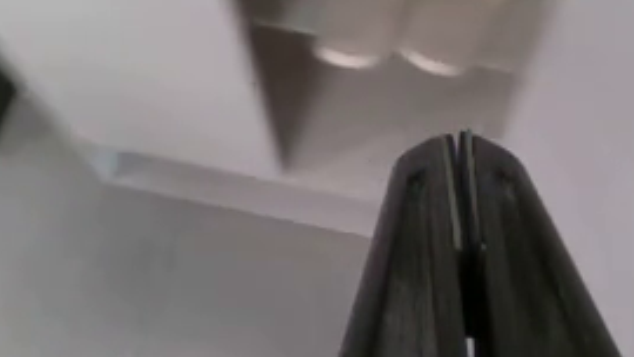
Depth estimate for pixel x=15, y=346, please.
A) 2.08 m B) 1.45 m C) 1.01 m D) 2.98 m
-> C)
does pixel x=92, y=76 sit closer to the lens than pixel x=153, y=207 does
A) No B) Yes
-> B)
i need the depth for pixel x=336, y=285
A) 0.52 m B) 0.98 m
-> B)
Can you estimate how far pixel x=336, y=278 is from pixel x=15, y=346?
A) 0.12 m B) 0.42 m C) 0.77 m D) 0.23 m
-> B)
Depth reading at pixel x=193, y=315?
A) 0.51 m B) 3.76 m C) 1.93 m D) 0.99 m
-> D)
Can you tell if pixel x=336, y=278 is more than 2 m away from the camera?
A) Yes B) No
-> B)
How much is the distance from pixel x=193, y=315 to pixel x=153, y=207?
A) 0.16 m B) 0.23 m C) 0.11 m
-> A)
